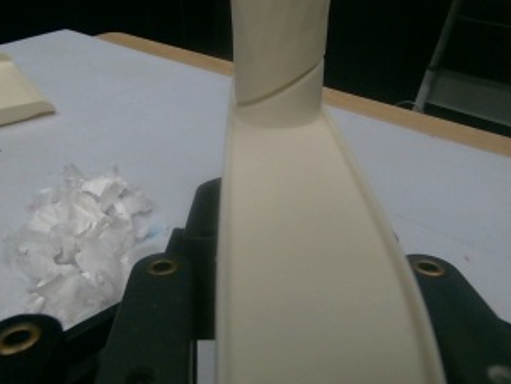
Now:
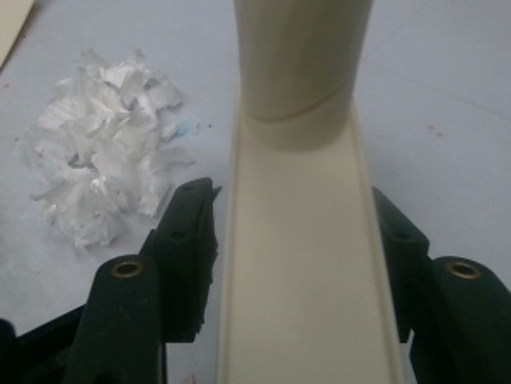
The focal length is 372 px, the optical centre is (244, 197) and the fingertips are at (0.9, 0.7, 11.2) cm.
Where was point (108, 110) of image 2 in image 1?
[89, 215]
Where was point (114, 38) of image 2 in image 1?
[88, 154]
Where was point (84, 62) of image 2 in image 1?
[65, 174]
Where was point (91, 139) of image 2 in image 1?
[79, 239]
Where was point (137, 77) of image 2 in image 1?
[113, 188]
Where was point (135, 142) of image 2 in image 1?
[117, 241]
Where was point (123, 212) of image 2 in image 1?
[109, 302]
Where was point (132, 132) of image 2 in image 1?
[114, 233]
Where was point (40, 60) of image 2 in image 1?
[17, 171]
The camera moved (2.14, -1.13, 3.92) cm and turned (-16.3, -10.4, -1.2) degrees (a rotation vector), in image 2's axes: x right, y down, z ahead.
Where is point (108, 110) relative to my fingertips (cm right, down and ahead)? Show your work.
In image 1: (89, 215)
Lens distortion: small
Without the rotation = (89, 215) rotated by (16.3, 10.4, 1.2) degrees = (161, 107)
Shift in x = 161 - 108 = 53 px
Pixels from centre = 161 - 244 = -83 px
Depth = (focal length * move right - pixels from centre * move ahead) / shift = (372 * 2.14 - (-83) * 3.92) / 53 = (796.08 - (-325.36)) / 53 = 1121.44 / 53 = 21.2 cm
Right of the camera = (x - centre x) * depth / focal length = (108 - 244) * 21.2 / 372 = -7.8 cm
Down from the camera = (y - centre y) * depth / focal length = (110 - 197) * 21.2 / 372 = -5.0 cm
Offset = (right, down, depth) - fingertips = (-7.8, -5.0, 21.2) - (0.9, 0.7, 11.2) = (-8.7, -5.7, 10.0) cm
Between the fingers? no
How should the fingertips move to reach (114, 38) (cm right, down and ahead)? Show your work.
In image 1: (88, 154)
Lens distortion: small
Without the rotation = (88, 154) rotated by (16.3, 10.4, 1.2) degrees = (156, 43)
Shift in x = 156 - 114 = 42 px
Pixels from centre = 156 - 244 = -88 px
Depth = (focal length * move right - pixels from centre * move ahead) / shift = (372 * 2.14 - (-88) * 3.92) / 42 = (796.08 - (-344.96)) / 42 = 1141.04 / 42 = 27.2 cm
Right of the camera = (x - centre x) * depth / focal length = (114 - 244) * 27.2 / 372 = -9.5 cm
Down from the camera = (y - centre y) * depth / focal length = (38 - 197) * 27.2 / 372 = -11.6 cm
Offset = (right, down, depth) - fingertips = (-9.5, -11.6, 27.2) - (0.9, 0.7, 11.2) = (-10.4, -12.3, 16.0) cm
Between the fingers? no
